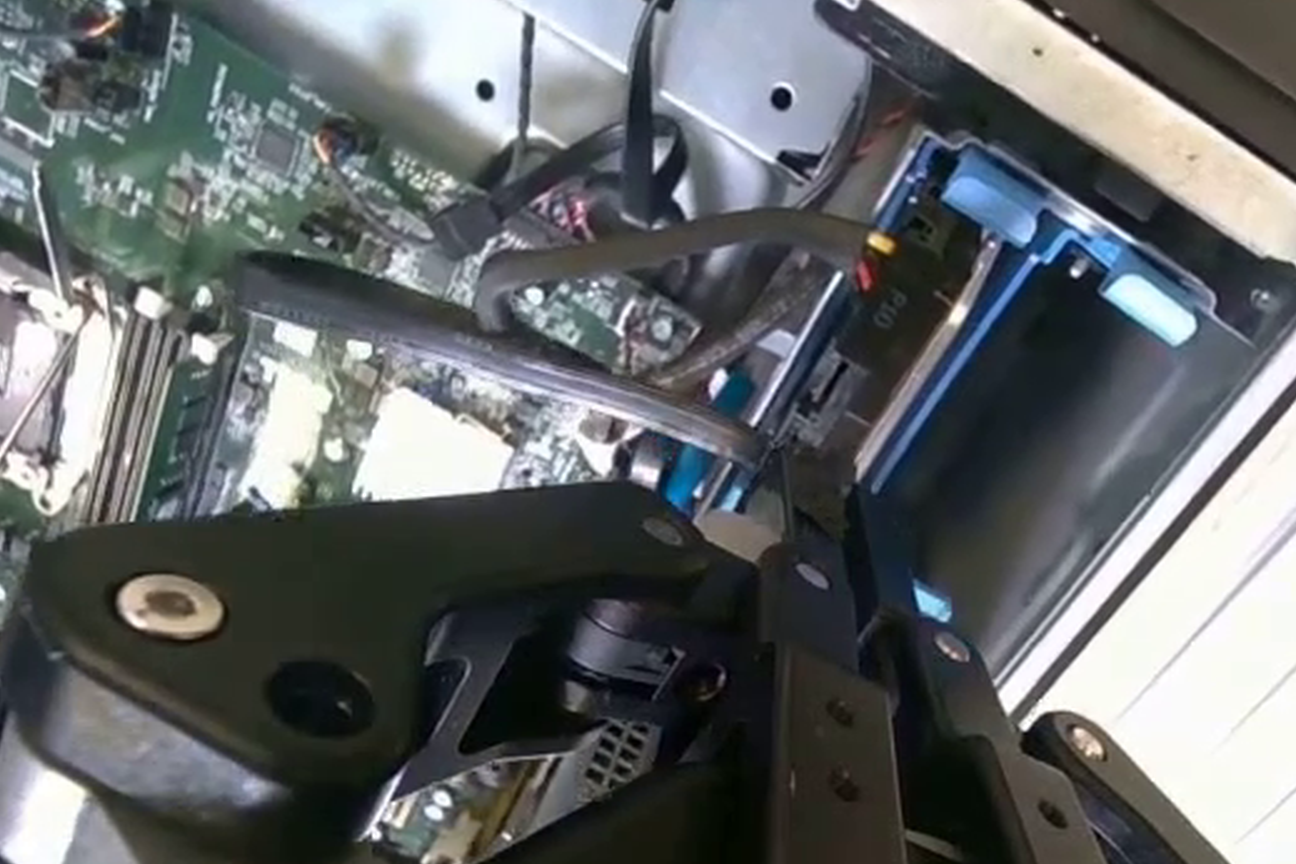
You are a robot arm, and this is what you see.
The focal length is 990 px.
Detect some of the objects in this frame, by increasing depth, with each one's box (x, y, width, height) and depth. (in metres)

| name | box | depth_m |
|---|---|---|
| black cable | [232, 252, 532, 215] | 0.149 |
| black cable | [430, 115, 259, 145] | 0.286 |

